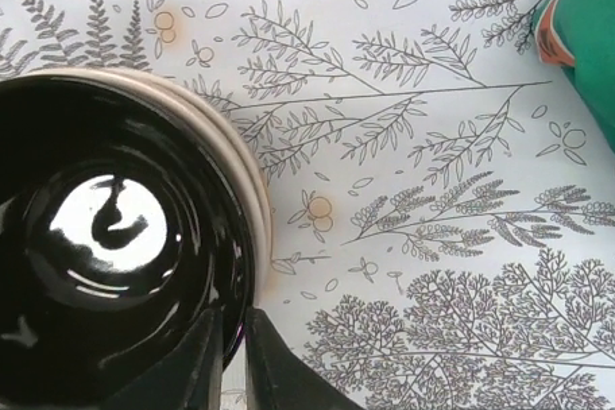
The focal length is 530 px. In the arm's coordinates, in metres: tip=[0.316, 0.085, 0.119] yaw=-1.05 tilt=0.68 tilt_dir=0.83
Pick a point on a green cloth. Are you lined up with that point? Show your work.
Green cloth: at (614, 46)
Where the gripper would land, going straight down: (240, 311)
Gap right in the image ~ 0.100 m
Gap up in the image ~ 0.076 m
Image right, in the arm's axes = (cos(yaw), sin(yaw)) = (cos(-1.05), sin(-1.05)) = (0.498, -0.867)
Image up, in the arm's axes = (-sin(yaw), cos(yaw)) = (0.867, 0.498)
Move = gap right * image right + gap up * image up = 0.100 * (0.498, -0.867) + 0.076 * (0.867, 0.498) = (0.116, -0.049) m
New position = tip + move = (0.316, 0.085) + (0.116, -0.049) = (0.432, 0.036) m
Length of the move = sqrt(0.116**2 + (-0.049)**2) = 0.126 m
Lined up (within 0.02 m)? 0.126 >= 0.02, so no
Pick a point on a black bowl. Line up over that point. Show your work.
Black bowl: at (62, 259)
Where the gripper would land, going straight down: (240, 311)
Gap right in the image ~ -0.077 m
Gap up in the image ~ 0.004 m
Image right, in the arm's axes = (cos(yaw), sin(yaw)) = (cos(-1.05), sin(-1.05)) = (0.498, -0.867)
Image up, in the arm's axes = (-sin(yaw), cos(yaw)) = (0.867, 0.498)
Move = gap right * image right + gap up * image up = -0.077 * (0.498, -0.867) + 0.004 * (0.867, 0.498) = (-0.035, 0.069) m
New position = tip + move = (0.316, 0.085) + (-0.035, 0.069) = (0.281, 0.154) m
Length of the move = sqrt((-0.035)**2 + 0.069**2) = 0.077 m
Lined up before moving (within 0.02 m)? 0.077 >= 0.02, so no
